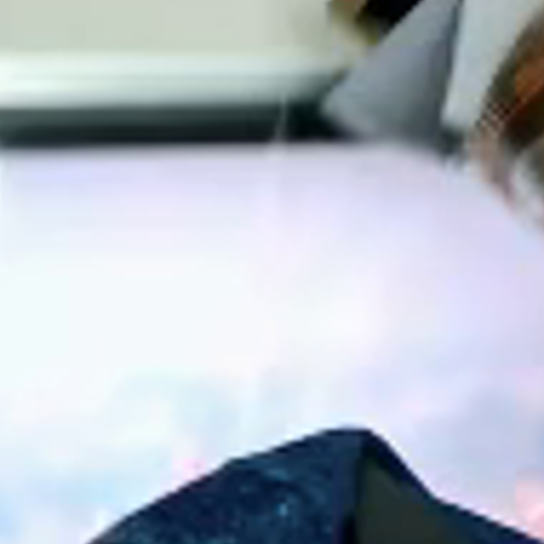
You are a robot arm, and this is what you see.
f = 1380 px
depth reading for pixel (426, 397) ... 95.1 cm
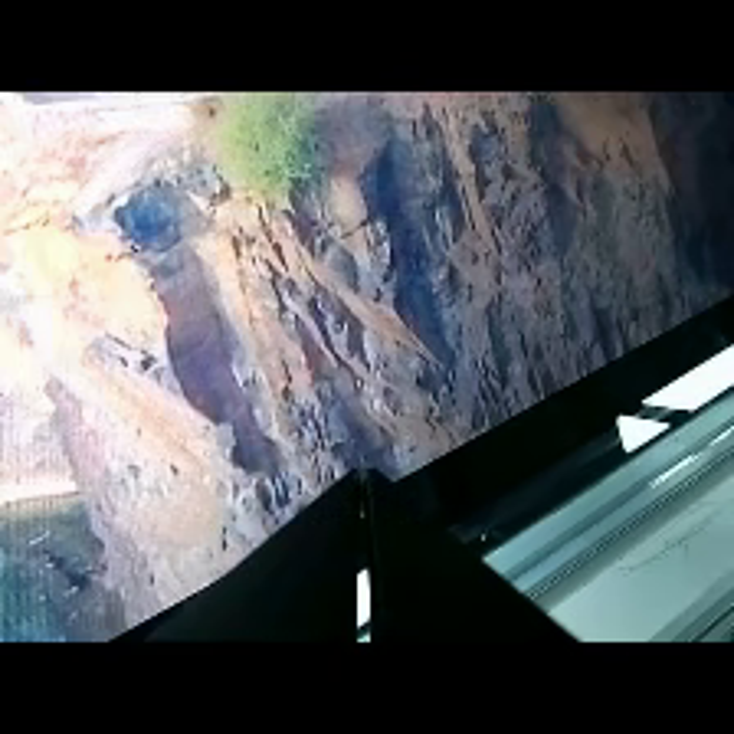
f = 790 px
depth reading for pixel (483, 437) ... 38.3 cm
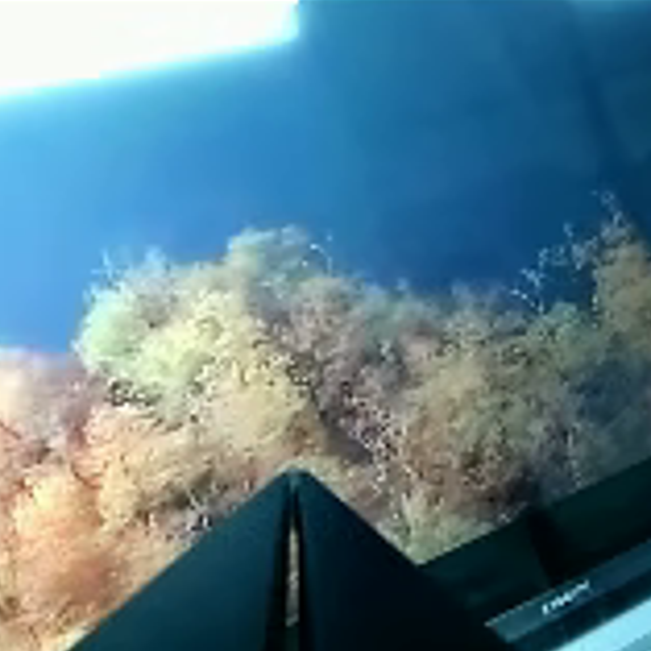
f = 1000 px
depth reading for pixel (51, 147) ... 36.5 cm
